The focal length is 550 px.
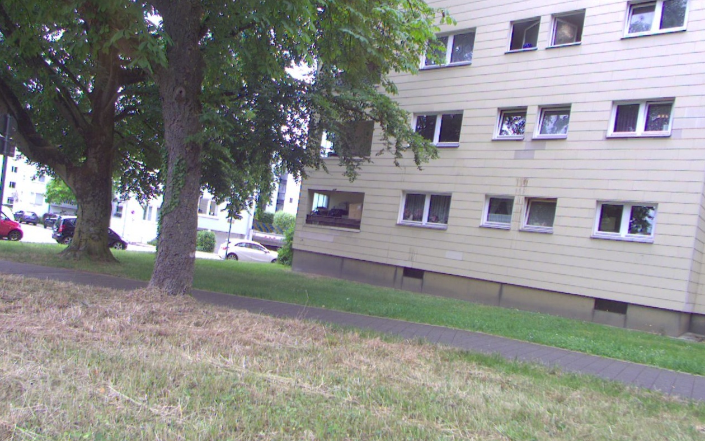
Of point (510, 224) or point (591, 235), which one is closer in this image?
point (591, 235)

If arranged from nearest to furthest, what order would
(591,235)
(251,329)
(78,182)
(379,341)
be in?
(251,329) → (379,341) → (78,182) → (591,235)

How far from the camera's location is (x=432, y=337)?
29.2ft

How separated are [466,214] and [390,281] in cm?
353

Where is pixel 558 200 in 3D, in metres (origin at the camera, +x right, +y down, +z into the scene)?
(5.88, -0.54, 16.64)

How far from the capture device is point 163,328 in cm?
608

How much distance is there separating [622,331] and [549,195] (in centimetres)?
446

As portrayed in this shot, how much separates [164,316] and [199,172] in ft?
7.18

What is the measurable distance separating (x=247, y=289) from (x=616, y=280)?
977cm

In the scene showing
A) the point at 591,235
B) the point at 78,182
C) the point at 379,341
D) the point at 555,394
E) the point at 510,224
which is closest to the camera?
the point at 555,394

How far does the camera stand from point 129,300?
7363mm

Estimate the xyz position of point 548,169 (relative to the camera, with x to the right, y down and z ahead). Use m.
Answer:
(5.65, -1.38, 16.78)

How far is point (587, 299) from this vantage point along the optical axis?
15.7m

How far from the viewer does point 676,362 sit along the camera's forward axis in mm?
9321

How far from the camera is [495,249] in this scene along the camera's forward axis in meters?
17.4

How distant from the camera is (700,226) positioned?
14761 millimetres

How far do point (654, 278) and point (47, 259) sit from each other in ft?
52.0

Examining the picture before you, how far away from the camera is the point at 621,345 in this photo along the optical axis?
1072cm

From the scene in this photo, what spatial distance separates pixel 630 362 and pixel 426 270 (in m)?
9.63

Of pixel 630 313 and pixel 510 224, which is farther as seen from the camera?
pixel 510 224

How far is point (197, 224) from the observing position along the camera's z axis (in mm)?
7900

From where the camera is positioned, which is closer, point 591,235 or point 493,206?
point 591,235

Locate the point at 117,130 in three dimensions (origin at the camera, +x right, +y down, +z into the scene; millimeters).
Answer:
(-8192, -3022, 18849)
